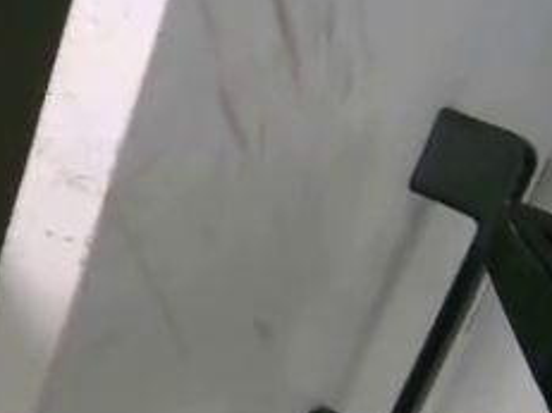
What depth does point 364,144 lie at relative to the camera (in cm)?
17.1

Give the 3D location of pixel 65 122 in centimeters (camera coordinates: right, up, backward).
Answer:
(-3.0, 1.2, -11.0)

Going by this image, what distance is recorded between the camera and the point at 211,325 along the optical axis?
0.479ft

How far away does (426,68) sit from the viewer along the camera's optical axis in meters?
0.18

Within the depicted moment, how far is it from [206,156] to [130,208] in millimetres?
17

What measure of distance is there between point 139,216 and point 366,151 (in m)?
0.07

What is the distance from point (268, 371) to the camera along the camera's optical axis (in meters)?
0.17

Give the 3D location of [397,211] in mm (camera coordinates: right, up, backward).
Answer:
(29, -2, -200)

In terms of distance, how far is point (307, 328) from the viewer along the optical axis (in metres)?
0.18

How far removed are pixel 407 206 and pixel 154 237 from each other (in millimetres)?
98

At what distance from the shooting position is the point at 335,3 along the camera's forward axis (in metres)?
0.14

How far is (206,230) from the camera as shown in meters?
0.13

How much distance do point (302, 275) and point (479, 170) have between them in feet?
0.16

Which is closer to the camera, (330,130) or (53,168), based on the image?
(53,168)

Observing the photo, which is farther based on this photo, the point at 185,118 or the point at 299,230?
the point at 299,230

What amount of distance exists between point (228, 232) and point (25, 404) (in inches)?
1.85

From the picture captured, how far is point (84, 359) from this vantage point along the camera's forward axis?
0.385 ft

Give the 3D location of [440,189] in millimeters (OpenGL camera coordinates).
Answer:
(38, 3, -194)

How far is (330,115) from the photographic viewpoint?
0.15 m

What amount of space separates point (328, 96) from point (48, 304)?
0.221 feet
